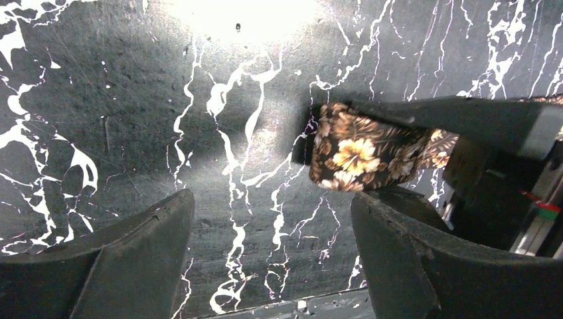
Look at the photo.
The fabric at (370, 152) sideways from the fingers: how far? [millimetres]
Right 62mm

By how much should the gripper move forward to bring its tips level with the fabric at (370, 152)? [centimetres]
~4.0cm

